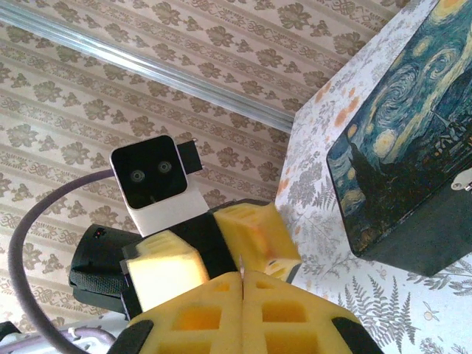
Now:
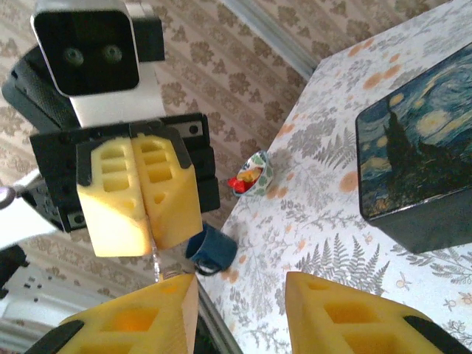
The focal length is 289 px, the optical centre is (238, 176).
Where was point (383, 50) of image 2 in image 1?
[340, 88]
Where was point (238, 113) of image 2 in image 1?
[235, 184]
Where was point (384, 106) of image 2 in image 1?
[344, 140]
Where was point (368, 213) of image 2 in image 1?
[357, 249]
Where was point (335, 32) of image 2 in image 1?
[297, 86]
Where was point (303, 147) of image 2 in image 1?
[301, 197]
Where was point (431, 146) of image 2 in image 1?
[390, 165]
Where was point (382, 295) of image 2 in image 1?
[415, 334]
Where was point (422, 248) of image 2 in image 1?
[436, 267]
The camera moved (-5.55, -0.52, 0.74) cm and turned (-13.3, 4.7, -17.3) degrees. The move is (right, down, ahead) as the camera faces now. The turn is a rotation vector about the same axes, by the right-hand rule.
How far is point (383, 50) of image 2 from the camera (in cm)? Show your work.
In image 1: (340, 88)
Lens distortion: small
With the camera's turn undone = (340, 88) rotated by (13.3, -4.7, 17.3) degrees = (355, 47)
Shift in x = 355 − 383 = -28 px
Pixels from centre = 355 − 238 = 117 px
Depth = (focal length × move right − pixels from centre × move ahead) / shift = (289 × (-5.55) − 117 × 0.74) / (-28) = (-1603.95 − 86.58) / (-28) = -1690.53 / (-28) = 60.4 cm
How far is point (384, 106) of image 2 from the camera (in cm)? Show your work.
In image 1: (344, 140)
Lens distortion: small
With the camera's turn undone = (344, 140) rotated by (13.3, -4.7, 17.3) degrees = (338, 103)
Shift in x = 338 − 384 = -46 px
Pixels from centre = 338 − 238 = 100 px
Depth = (focal length × move right − pixels from centre × move ahead) / shift = (289 × (-5.55) − 100 × 0.74) / (-46) = (-1603.95 − 74) / (-46) = -1677.95 / (-46) = 36.5 cm
